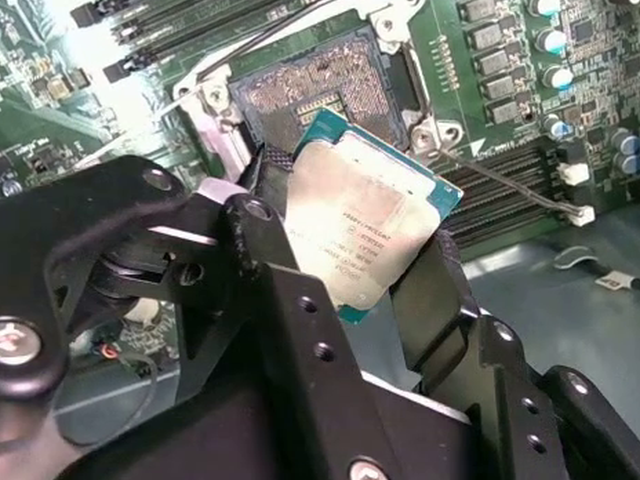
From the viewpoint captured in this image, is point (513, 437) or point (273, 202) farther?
point (273, 202)

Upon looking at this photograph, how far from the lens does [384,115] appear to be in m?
0.222

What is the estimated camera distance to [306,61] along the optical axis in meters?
0.211

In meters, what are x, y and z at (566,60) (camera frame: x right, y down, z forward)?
(0.098, -0.071, 0.217)

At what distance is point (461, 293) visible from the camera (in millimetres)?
134

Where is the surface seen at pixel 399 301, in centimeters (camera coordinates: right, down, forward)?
(2.2, 1.7, 15.5)

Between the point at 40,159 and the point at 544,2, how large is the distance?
208mm

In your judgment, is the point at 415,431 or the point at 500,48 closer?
the point at 415,431

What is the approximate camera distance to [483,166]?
0.769ft

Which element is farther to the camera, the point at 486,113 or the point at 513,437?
the point at 486,113

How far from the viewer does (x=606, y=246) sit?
23.5cm

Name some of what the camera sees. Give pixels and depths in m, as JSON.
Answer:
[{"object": "cpu", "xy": [366, 229], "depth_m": 0.151}, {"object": "open socket", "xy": [317, 90], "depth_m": 0.216}]

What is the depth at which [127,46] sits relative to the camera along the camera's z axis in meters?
0.206

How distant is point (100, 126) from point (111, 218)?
0.149 meters

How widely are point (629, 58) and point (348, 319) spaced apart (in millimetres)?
159

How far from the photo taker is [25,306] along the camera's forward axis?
6.8cm

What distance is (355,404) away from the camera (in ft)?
0.243

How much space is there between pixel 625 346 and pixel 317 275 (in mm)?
117
